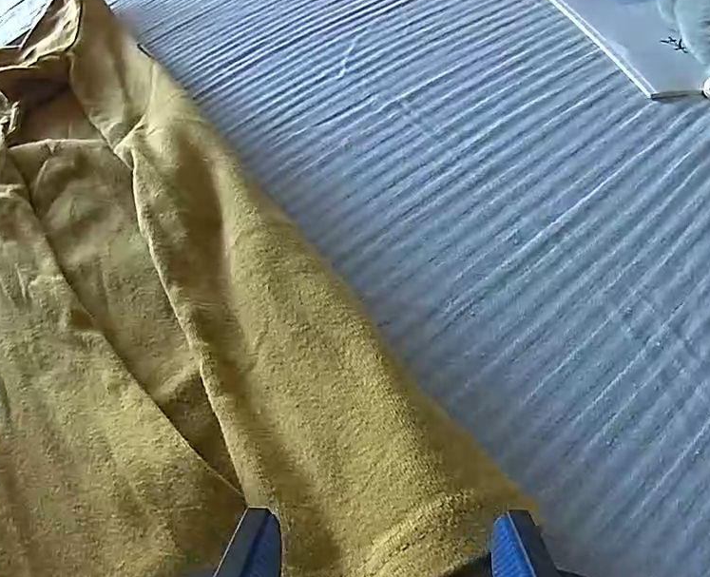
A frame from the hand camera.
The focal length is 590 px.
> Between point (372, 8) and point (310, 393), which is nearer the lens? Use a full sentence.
Of point (372, 8) and point (310, 393), the one nearer the lens is point (310, 393).
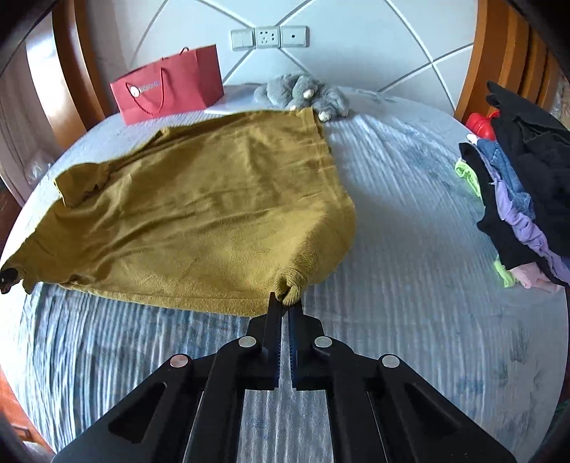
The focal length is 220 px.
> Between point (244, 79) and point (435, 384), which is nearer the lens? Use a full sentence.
Of point (244, 79) and point (435, 384), the one nearer the lens is point (435, 384).
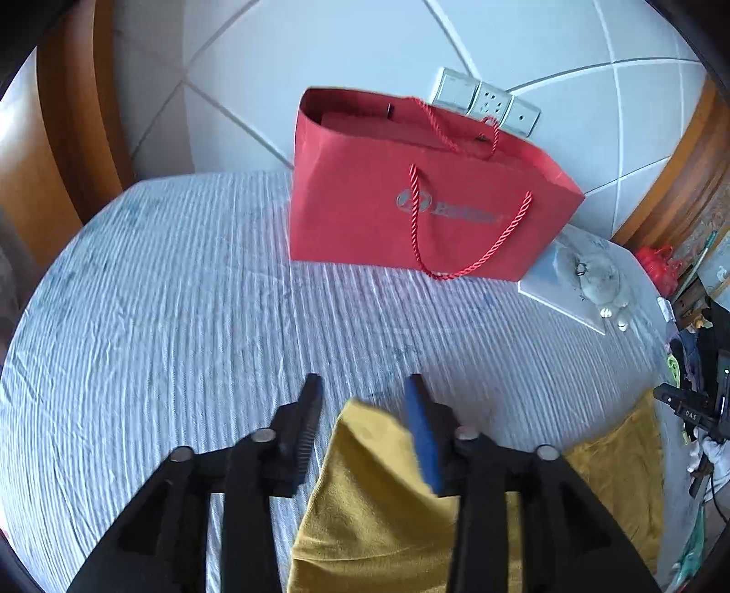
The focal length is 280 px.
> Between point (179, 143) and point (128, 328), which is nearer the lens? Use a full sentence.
Of point (179, 143) and point (128, 328), the one nearer the lens is point (128, 328).
